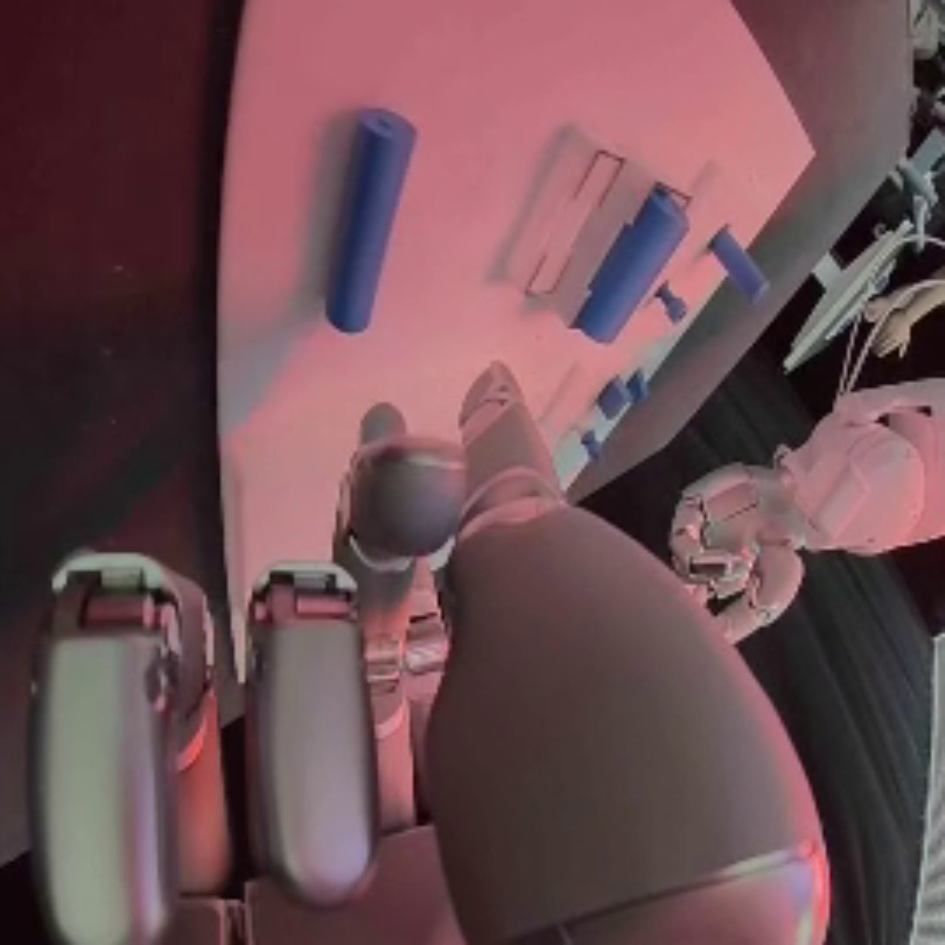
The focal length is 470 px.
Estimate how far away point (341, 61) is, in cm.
8.2
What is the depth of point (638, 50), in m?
0.123
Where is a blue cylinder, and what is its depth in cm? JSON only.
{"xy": [383, 145], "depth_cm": 9.1}
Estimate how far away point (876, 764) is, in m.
1.381
